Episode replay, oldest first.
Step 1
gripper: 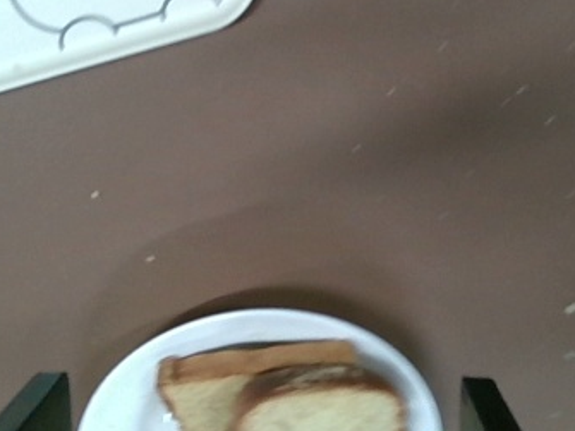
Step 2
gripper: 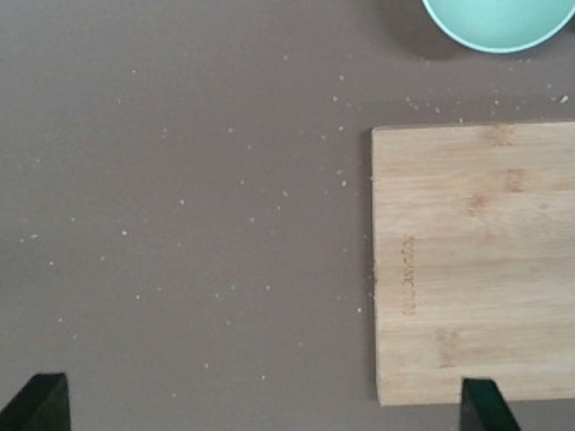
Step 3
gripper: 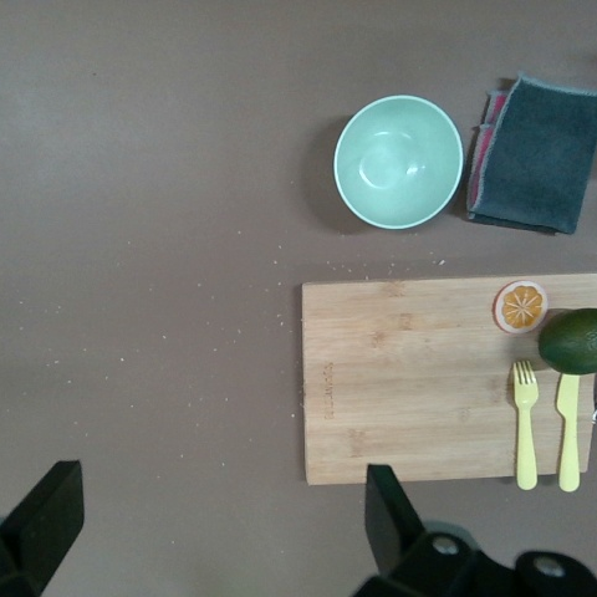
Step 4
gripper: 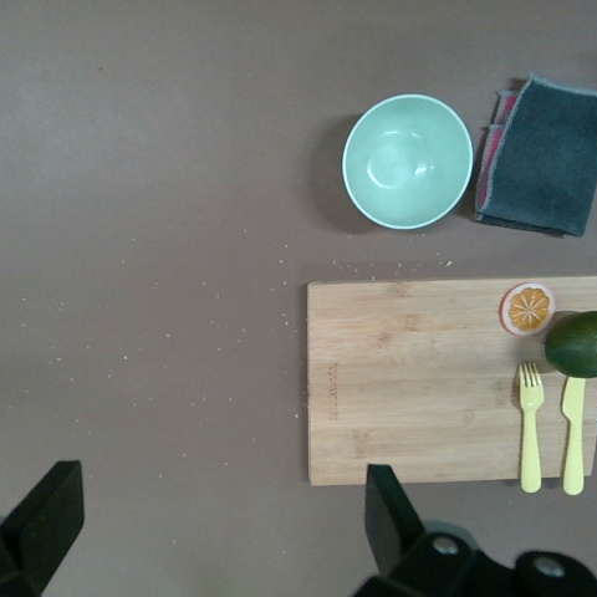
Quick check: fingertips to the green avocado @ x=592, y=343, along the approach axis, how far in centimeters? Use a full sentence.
For the fingertips to be even with the green avocado @ x=592, y=343, the arm must advance 29.0 cm.
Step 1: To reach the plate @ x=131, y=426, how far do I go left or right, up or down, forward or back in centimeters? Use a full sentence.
To bring the fingertips to the plate @ x=131, y=426, the gripper must move 10.0 cm to the left, 13.6 cm down and 22.8 cm forward.
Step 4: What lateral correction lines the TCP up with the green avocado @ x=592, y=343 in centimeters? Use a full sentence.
The left/right gap between the gripper fingers and the green avocado @ x=592, y=343 measures 33.2 cm to the right.
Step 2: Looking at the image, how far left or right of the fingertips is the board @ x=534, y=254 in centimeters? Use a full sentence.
Taken left-right from the claw, the board @ x=534, y=254 is located 19.0 cm to the right.
